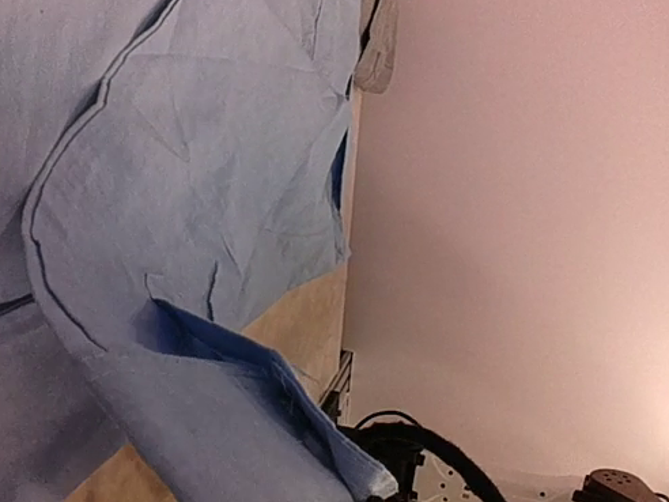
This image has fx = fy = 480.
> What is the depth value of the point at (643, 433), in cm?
Close to 68.0cm.
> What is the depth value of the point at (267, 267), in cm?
Close to 34.7cm.
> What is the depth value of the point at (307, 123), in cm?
Close to 35.1cm.
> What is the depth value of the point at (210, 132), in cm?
Close to 24.1cm.
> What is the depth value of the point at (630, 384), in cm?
Close to 67.4cm.
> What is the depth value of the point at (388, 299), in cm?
Close to 75.2cm.
